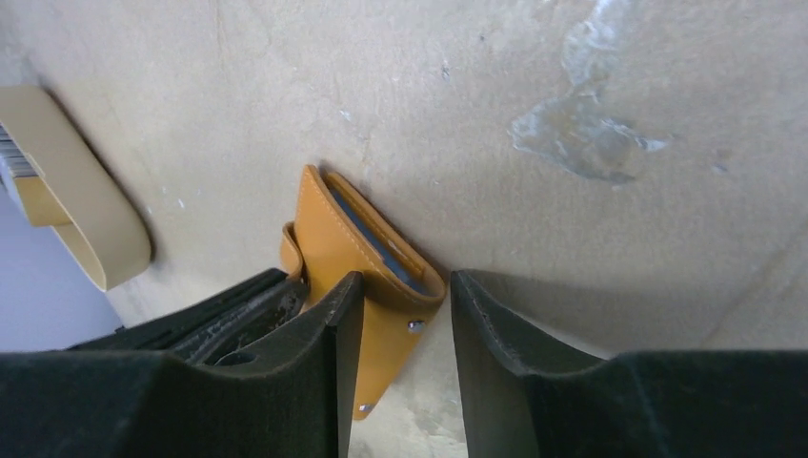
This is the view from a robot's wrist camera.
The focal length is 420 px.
**Is the tan oval dish seen at <102, 234> located at the right of the gripper, in this picture? Yes or no?**
No.

**i need the depth for the tan oval dish seen at <102, 234>**
32.4 centimetres.

**Does the ray from the fingers go within 5 centimetres of the card holder seen at <340, 240>? Yes or no?**
Yes.

**How far does the hand need to go straight ahead to be even with the card holder seen at <340, 240>?**
1.4 centimetres.

